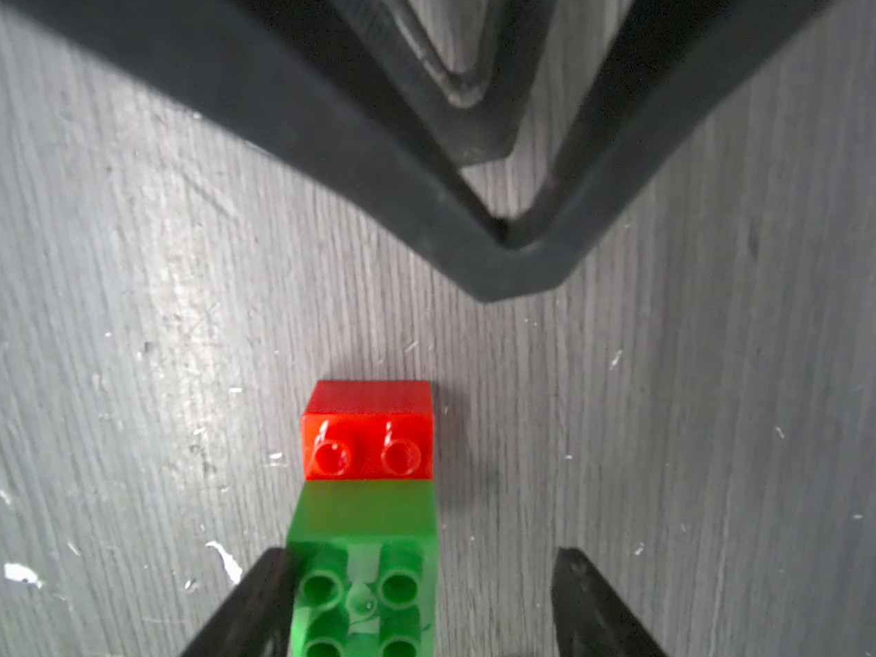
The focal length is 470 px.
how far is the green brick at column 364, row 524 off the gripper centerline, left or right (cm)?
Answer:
left: 1.6 cm
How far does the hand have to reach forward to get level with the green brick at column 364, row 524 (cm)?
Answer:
0.6 cm
